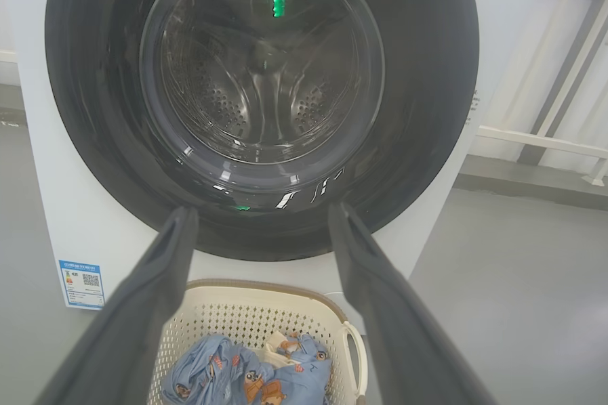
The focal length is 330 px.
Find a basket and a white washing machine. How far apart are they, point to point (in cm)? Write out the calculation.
Basket: pixel (237, 309), depth ≈ 57.9 cm
White washing machine: pixel (261, 53), depth ≈ 44.6 cm
Offset in the image plane ≈ 40.1 cm
Depth offset = 57.9 - 44.6 = 13.3 cm
Distance = √(offset in the image plane² + depth offset²) = √(40.1² + 13.3²) = 42.2 cm
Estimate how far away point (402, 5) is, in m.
0.350
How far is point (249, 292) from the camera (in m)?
0.570
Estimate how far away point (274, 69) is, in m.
0.458
